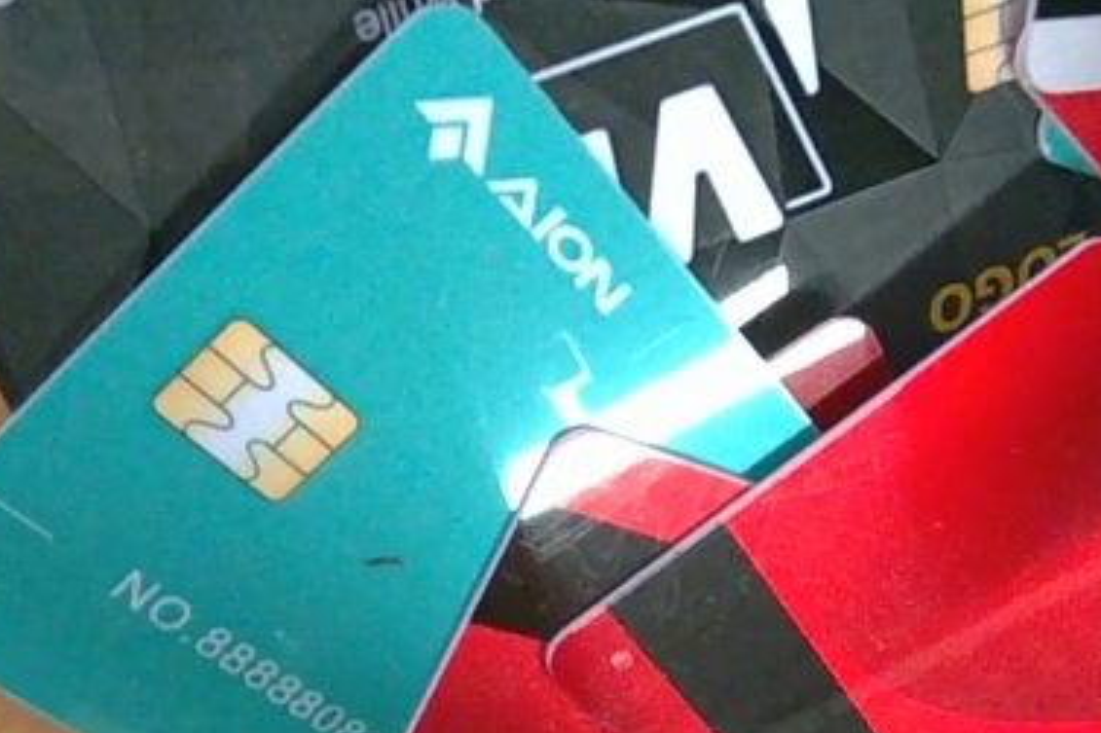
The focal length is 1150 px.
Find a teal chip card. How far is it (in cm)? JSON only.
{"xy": [220, 547], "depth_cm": 7.7}
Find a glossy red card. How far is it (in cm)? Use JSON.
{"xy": [953, 684], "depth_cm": 10.4}
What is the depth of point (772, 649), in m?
0.10
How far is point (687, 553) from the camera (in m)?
0.09
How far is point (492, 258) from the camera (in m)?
0.07
